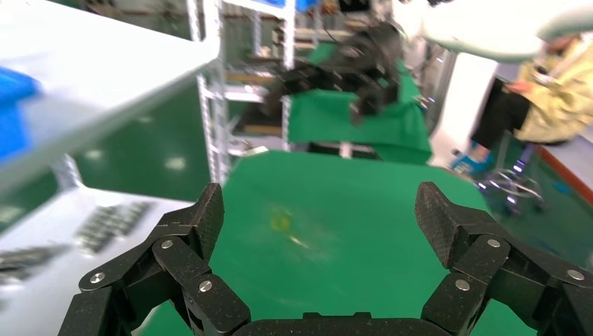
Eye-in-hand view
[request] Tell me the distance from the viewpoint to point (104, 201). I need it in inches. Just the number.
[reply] 30.5
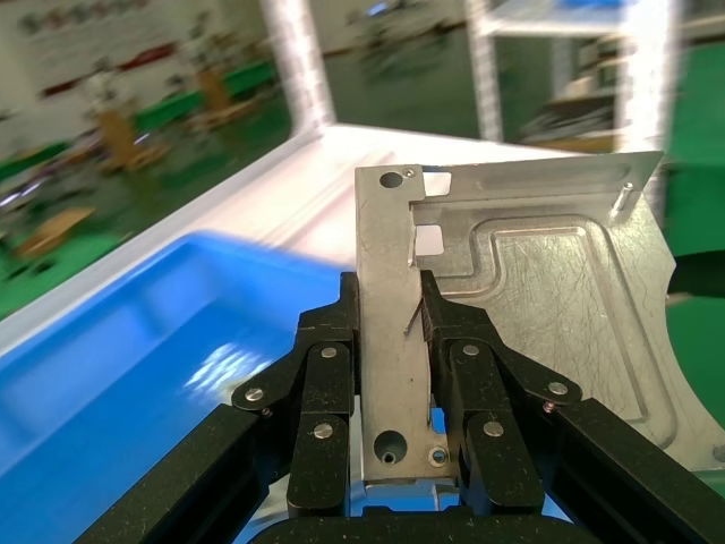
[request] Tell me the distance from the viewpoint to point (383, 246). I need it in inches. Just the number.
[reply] 6.5
